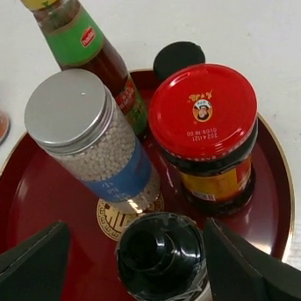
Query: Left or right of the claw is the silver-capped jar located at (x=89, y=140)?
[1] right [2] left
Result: 2
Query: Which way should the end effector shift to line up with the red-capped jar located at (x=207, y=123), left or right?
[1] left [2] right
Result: 2
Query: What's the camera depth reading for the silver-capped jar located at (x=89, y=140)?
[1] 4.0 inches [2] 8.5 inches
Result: 2
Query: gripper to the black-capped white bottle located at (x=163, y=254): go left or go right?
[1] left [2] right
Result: 2
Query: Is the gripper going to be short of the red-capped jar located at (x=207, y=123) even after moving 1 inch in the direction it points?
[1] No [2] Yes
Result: 2
